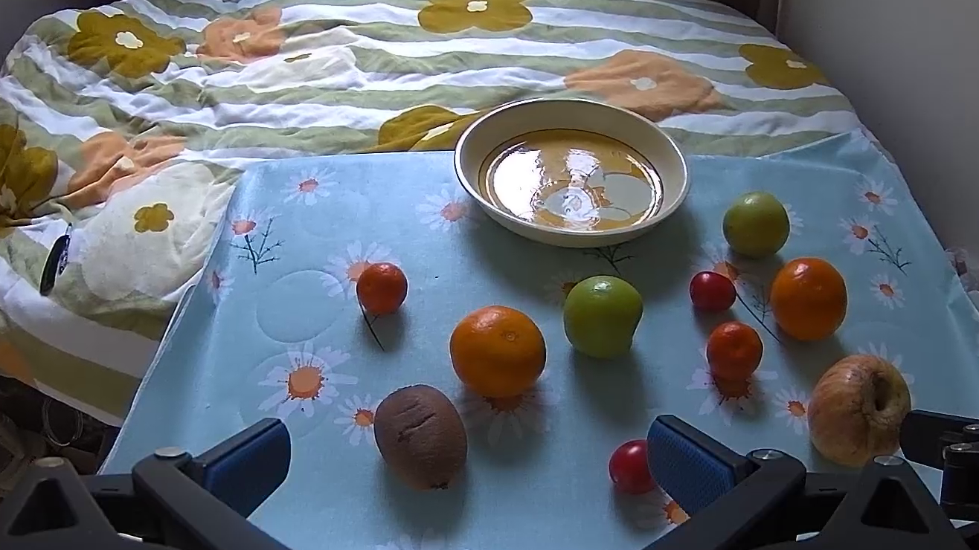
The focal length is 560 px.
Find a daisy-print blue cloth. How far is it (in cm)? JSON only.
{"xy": [272, 337], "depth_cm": 38.8}
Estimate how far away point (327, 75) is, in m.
1.03
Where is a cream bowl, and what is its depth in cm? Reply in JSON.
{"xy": [504, 125], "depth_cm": 50.9}
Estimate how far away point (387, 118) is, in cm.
92.3
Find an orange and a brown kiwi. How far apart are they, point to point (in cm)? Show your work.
Orange: pixel (499, 350), depth ≈ 32.1 cm
Brown kiwi: pixel (421, 437), depth ≈ 29.6 cm
Difference in the image plane ≈ 6.3 cm
Depth difference = 32.1 - 29.6 = 2.5 cm
Distance = √(difference in the image plane² + depth difference²) = √(6.3² + 2.5²) = 6.8 cm
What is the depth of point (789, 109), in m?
0.87
